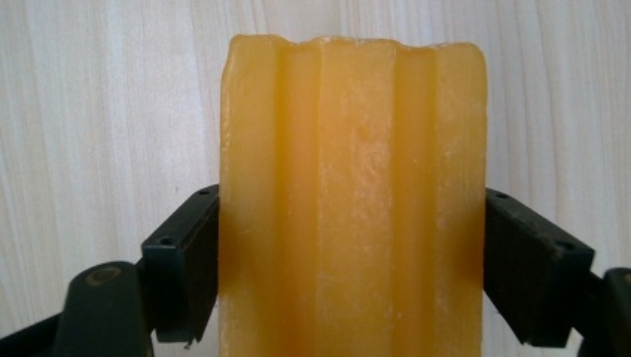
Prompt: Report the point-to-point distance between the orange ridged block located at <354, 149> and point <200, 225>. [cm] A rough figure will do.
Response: 4 centimeters

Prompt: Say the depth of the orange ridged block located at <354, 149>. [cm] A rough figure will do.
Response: 7 centimeters

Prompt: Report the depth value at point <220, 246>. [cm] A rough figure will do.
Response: 8 centimeters

